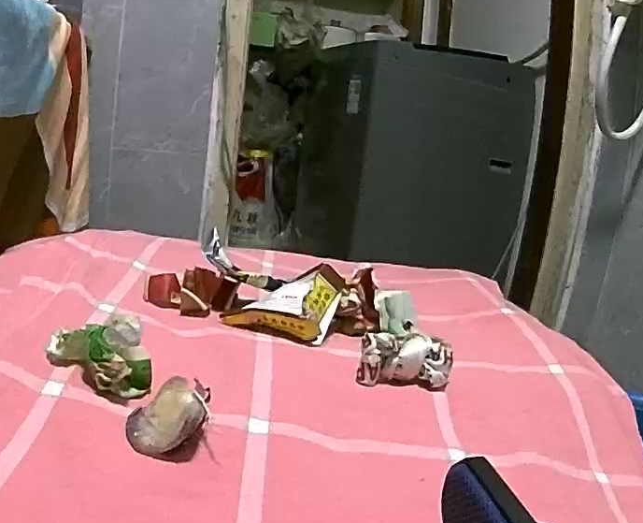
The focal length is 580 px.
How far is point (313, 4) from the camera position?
6.978ft

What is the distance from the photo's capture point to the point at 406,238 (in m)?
1.434

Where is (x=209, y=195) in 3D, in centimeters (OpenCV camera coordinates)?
(-18.3, -11.1, 93.8)

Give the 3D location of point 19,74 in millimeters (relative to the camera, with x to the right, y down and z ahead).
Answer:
(-248, -165, 420)

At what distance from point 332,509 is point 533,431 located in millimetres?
148

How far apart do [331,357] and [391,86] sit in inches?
42.75

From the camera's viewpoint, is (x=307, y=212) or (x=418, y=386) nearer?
(x=418, y=386)

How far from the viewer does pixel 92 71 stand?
2.721 ft

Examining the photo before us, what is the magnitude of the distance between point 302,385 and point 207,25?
72.9cm

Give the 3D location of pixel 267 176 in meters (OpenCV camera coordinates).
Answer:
(-0.174, -0.282, 1.890)

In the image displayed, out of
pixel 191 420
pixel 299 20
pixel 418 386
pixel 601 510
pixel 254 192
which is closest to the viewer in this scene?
pixel 191 420

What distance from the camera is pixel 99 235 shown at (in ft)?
1.605

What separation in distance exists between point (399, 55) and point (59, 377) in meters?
1.219

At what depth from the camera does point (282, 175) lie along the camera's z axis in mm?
1916

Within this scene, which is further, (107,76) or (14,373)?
(107,76)

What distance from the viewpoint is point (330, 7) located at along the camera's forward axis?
2.147 metres

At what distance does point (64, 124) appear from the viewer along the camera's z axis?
24.06 inches

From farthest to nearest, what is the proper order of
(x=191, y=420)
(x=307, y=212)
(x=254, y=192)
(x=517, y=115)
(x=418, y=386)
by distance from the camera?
(x=254, y=192)
(x=307, y=212)
(x=517, y=115)
(x=418, y=386)
(x=191, y=420)

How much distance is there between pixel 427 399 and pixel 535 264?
96.5 centimetres

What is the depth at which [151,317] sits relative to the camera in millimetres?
367

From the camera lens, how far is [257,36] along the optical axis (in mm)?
1953

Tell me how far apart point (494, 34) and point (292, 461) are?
177.4 centimetres

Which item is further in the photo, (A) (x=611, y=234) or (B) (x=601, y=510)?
(A) (x=611, y=234)
